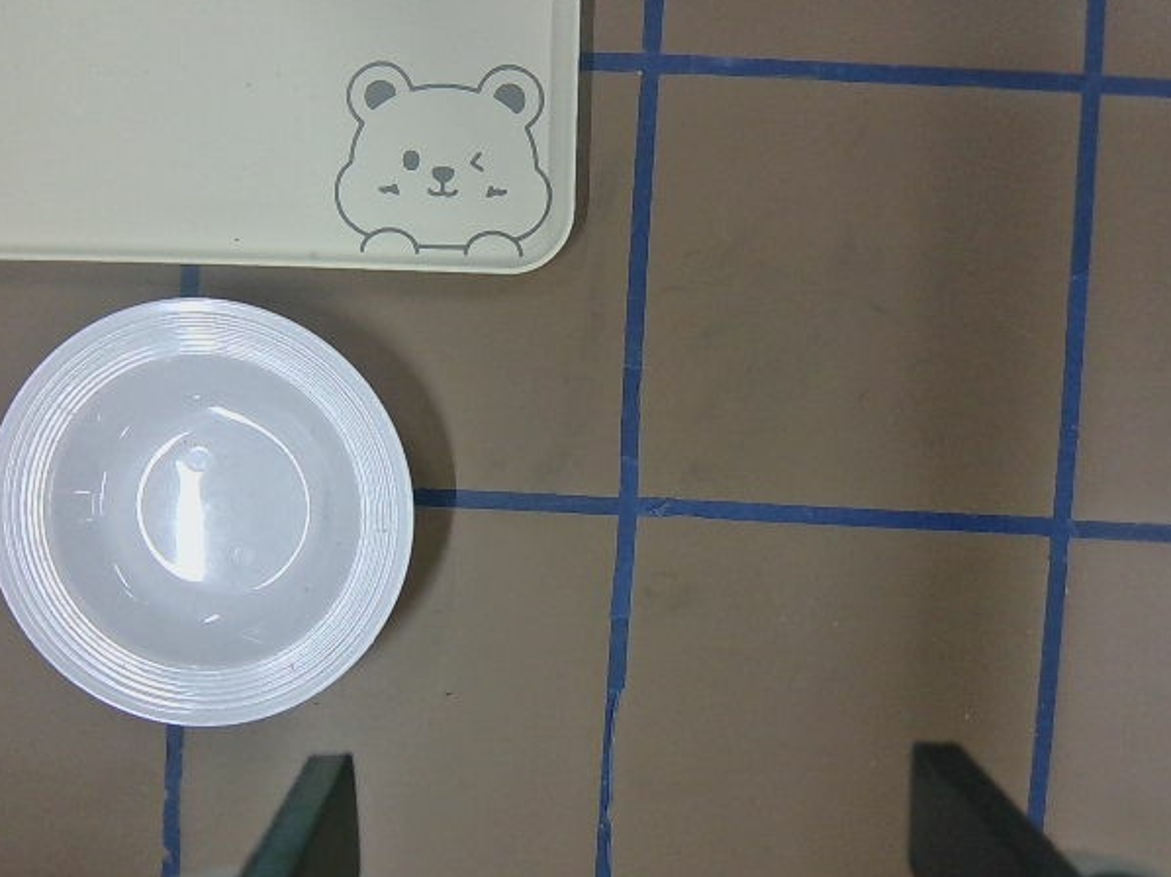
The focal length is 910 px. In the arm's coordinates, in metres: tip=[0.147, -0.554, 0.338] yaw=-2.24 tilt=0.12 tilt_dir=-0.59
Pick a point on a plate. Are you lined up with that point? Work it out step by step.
Plate: at (198, 507)
Going straight down, the gripper lands at: (591, 553)
Error right in the image ~ -0.214 m
Error up in the image ~ 0.029 m
Image right, in the arm's axes = (cos(yaw), sin(yaw)) = (cos(-2.24), sin(-2.24)) = (-0.620, -0.784)
Image up, in the arm's axes = (-sin(yaw), cos(yaw)) = (0.784, -0.620)
Move = error right * image right + error up * image up = -0.214 * (-0.620, -0.784) + 0.029 * (0.784, -0.620) = (0.155, 0.150) m
Goal = tip + move = (0.147, -0.554) + (0.155, 0.150) = (0.302, -0.404) m
Distance to move = sqrt(0.155**2 + 0.150**2) = 0.216 m
Lined up (within 0.02 m)? 0.216 >= 0.02, so no
